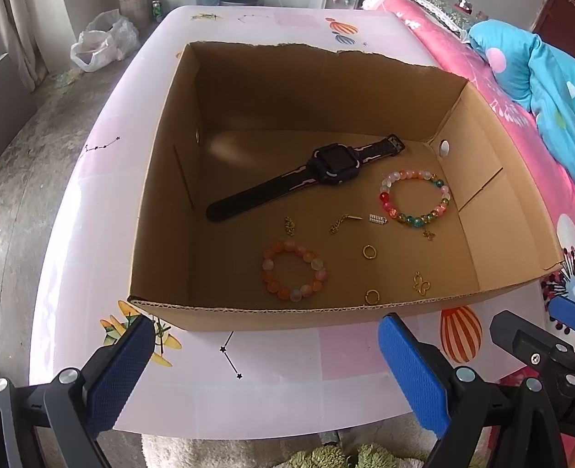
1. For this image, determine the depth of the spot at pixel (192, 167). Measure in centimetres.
Approx. 24.0 centimetres
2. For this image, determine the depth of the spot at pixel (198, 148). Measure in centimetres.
Approx. 27.0 centimetres
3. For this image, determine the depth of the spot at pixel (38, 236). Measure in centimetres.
Approx. 69.2 centimetres
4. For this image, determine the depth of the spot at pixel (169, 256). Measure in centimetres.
Approx. 17.3 centimetres
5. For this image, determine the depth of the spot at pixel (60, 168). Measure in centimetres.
Approx. 81.3 centimetres
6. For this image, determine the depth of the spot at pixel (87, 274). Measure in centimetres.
Approx. 21.6 centimetres
